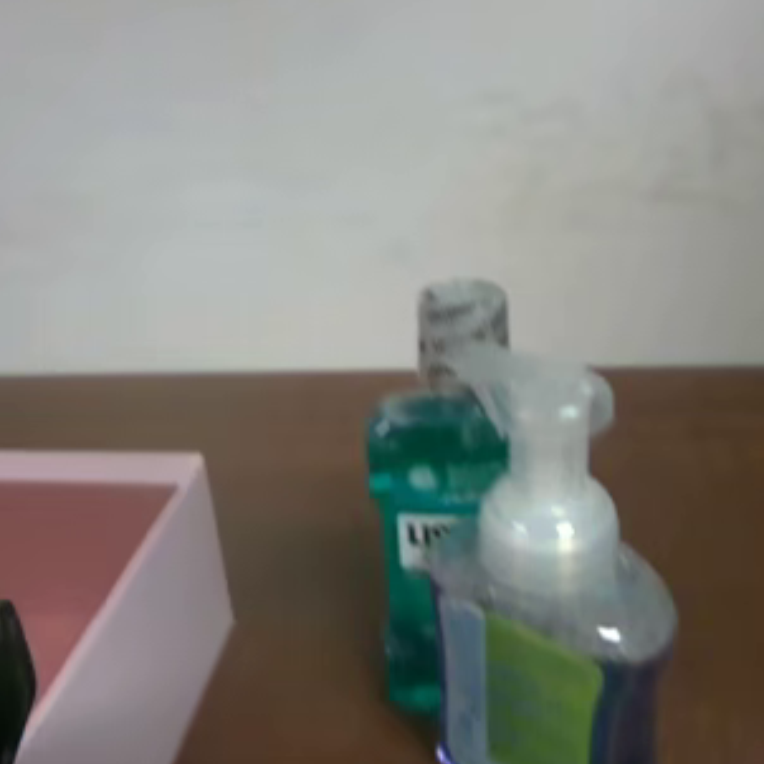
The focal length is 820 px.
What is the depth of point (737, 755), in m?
0.309
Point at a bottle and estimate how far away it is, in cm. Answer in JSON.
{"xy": [557, 613], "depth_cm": 23.6}
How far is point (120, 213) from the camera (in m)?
0.632
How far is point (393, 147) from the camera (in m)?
0.595
